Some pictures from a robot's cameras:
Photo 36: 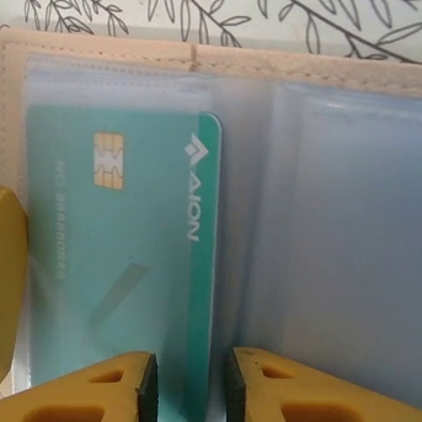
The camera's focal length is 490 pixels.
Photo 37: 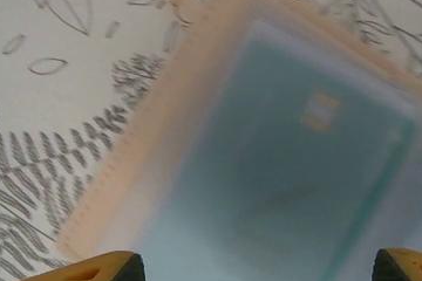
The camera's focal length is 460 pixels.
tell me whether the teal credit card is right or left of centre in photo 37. right
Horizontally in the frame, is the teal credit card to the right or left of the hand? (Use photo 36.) left
